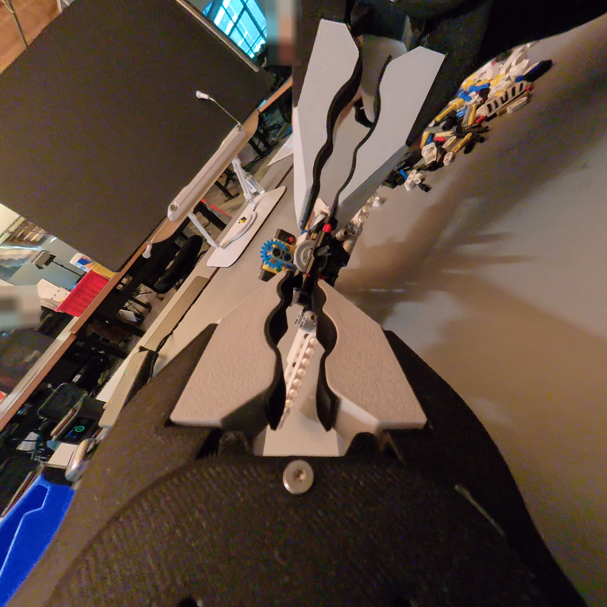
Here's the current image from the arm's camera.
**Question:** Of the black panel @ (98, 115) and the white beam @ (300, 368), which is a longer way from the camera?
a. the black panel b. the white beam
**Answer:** a. the black panel

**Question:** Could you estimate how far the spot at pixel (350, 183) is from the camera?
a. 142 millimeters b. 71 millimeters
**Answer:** a. 142 millimeters

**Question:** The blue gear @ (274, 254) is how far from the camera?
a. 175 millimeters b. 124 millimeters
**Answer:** a. 175 millimeters

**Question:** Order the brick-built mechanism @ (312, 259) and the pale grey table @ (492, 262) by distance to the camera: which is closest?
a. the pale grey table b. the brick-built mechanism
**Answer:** b. the brick-built mechanism

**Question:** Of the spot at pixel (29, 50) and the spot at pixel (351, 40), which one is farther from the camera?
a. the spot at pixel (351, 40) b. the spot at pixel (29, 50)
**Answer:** b. the spot at pixel (29, 50)

